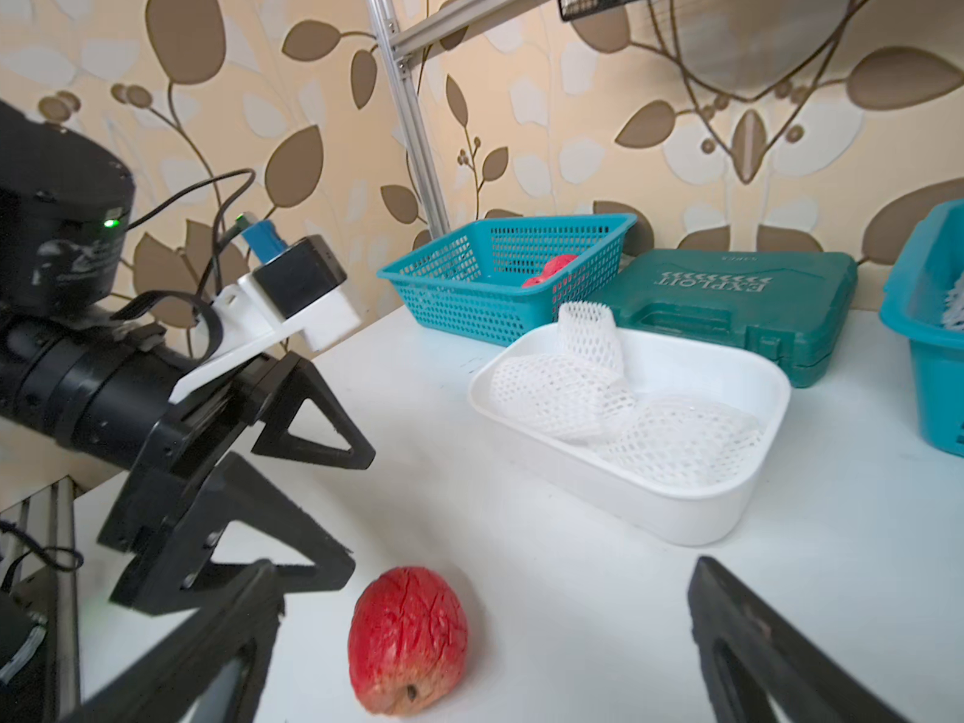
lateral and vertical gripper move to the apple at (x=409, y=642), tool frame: left: 3.8 cm, then down: 14.1 cm
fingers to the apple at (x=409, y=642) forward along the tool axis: 6.8 cm
